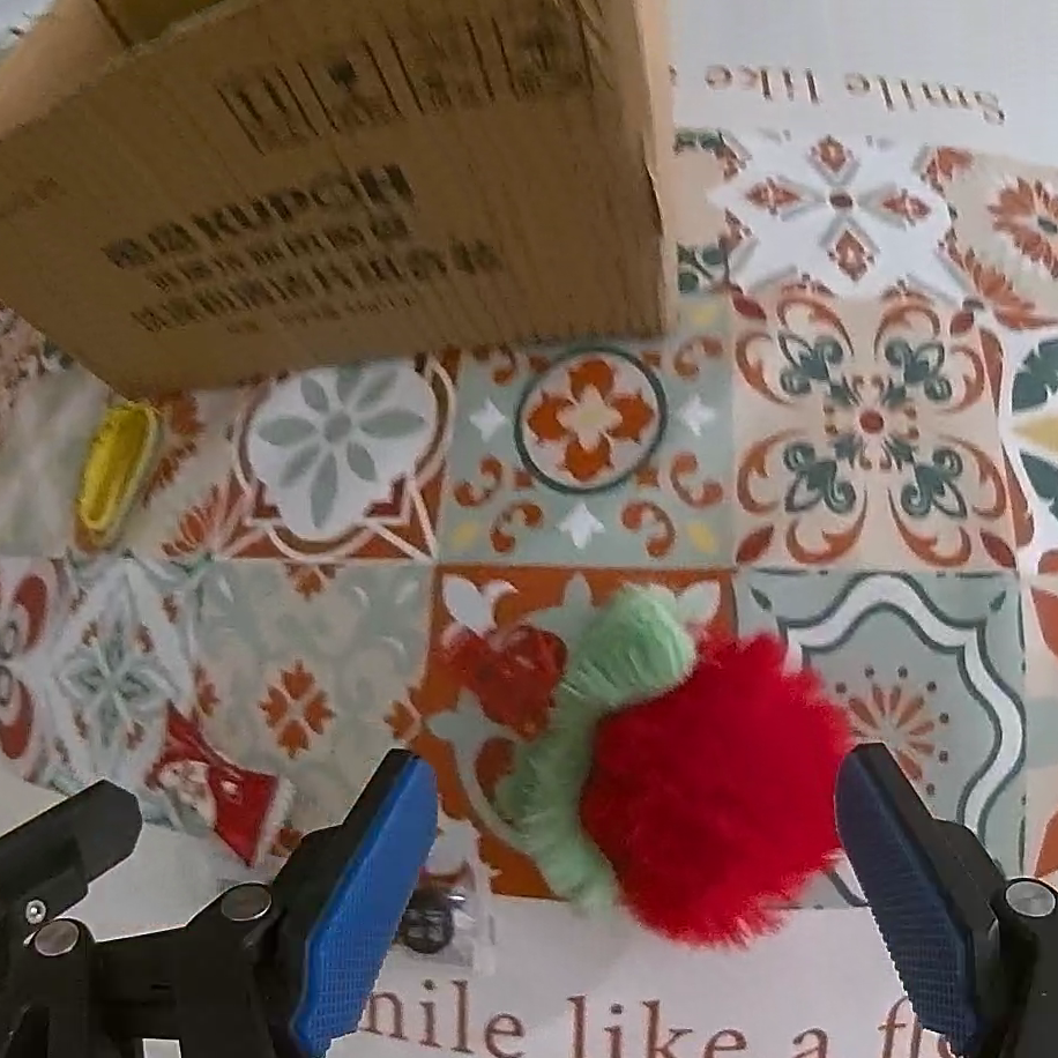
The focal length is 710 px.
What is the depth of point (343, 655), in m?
0.214
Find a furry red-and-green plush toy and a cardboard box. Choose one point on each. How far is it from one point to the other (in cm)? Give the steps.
Furry red-and-green plush toy: at (677, 784), depth ~ 13.9 cm
Cardboard box: at (356, 106), depth ~ 12.3 cm
Offset across the image ~ 16.0 cm
Depth offset = 13.9 - 12.3 = 1.6 cm
Total distance = sqrt(offset across the image**2 + depth offset**2) = sqrt(16.0**2 + 1.6**2) = 16.1 cm
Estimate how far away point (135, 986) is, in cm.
5.9
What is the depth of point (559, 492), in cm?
22.0
